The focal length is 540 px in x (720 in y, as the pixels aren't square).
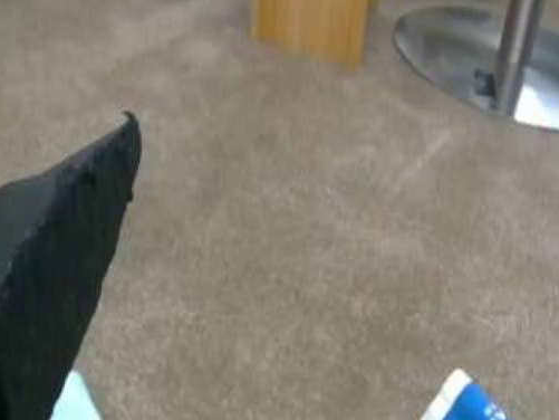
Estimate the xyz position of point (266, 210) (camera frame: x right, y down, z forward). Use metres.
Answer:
(-0.016, -0.002, 0.724)

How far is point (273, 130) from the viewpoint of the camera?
871 mm

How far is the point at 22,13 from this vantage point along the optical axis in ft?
3.605

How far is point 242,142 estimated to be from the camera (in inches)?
33.05

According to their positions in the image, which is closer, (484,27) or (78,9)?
(78,9)

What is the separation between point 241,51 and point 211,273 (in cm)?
53.3

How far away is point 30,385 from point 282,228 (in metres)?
0.618

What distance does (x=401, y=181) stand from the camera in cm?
80.4

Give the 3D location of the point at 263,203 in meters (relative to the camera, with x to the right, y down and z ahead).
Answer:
(-0.019, -0.008, 0.735)

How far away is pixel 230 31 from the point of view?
3.769 ft

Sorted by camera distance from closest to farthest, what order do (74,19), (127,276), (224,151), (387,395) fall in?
(387,395) → (127,276) → (224,151) → (74,19)

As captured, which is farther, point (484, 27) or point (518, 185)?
point (484, 27)

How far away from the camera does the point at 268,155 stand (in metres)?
0.816

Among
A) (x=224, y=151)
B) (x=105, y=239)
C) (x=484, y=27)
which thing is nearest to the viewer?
(x=105, y=239)

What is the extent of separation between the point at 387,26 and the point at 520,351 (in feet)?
2.677

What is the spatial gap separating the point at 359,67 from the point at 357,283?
0.526 m

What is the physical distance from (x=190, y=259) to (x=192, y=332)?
0.302 ft

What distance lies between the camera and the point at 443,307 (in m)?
0.629

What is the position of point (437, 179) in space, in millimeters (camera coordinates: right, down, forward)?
(247, -37, 819)

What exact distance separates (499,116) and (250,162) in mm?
511

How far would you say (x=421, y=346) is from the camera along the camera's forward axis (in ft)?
1.922

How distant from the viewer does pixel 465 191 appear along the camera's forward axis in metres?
0.807

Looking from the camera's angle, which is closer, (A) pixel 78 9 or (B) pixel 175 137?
(B) pixel 175 137
